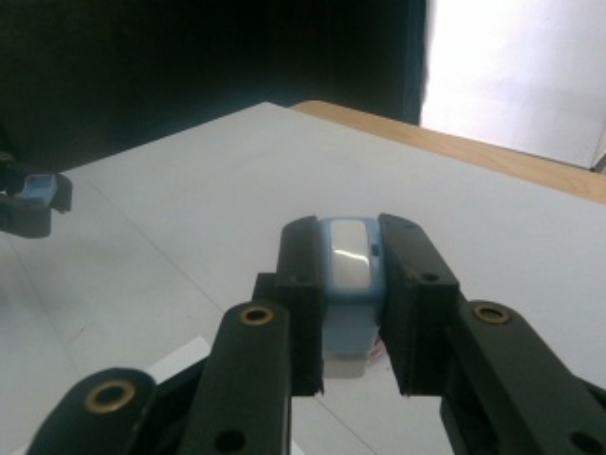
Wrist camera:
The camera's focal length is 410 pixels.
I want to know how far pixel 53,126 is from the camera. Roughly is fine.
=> 1.11 m.
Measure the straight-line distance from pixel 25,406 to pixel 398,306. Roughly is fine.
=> 0.25 m.
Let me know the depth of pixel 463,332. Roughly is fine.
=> 0.07 m.
